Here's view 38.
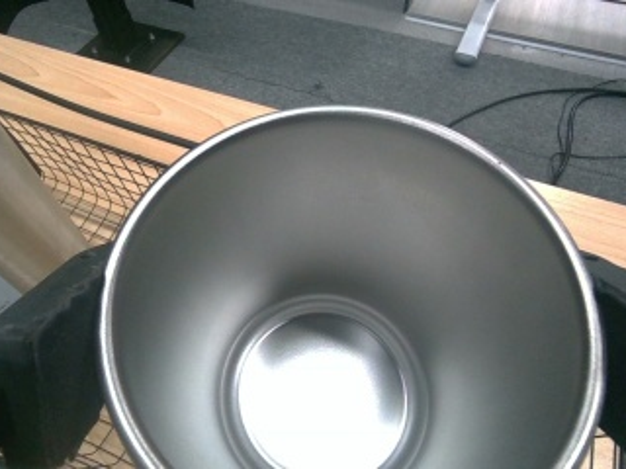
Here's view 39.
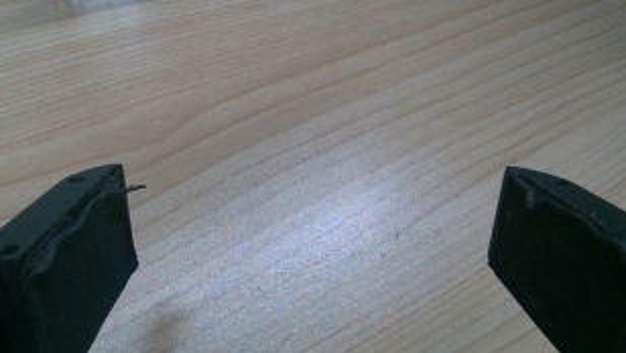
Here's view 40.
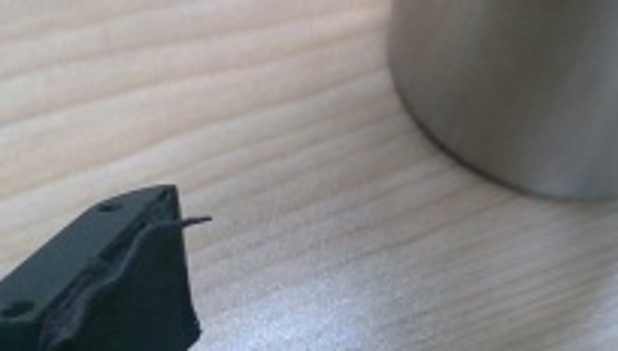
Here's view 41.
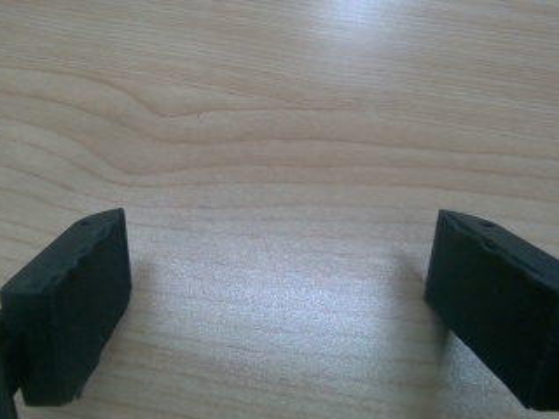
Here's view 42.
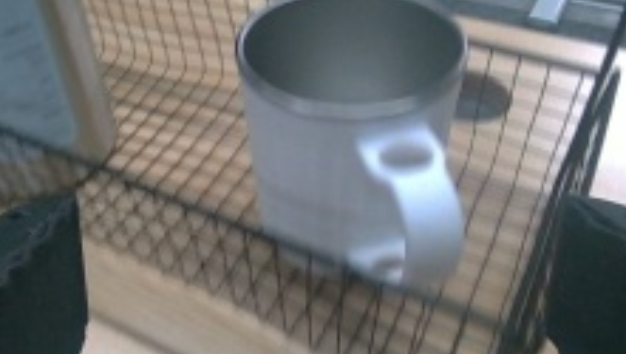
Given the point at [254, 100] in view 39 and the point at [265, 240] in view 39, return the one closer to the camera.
point at [265, 240] in view 39
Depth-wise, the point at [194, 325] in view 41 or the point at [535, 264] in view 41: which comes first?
point at [535, 264] in view 41
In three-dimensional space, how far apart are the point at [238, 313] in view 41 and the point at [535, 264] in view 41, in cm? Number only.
6.7
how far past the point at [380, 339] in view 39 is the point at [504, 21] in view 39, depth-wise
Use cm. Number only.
9.4
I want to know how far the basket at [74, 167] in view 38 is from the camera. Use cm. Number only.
32.5
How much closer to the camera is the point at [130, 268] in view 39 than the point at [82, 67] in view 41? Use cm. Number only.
4.0
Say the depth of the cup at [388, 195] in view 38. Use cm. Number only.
9.1
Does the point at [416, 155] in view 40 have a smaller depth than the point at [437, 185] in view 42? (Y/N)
Y.
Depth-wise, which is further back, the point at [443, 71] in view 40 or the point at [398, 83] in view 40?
point at [398, 83] in view 40
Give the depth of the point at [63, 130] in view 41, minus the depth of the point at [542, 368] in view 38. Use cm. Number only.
5.0
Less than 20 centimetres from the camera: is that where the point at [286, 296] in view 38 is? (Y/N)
Y.
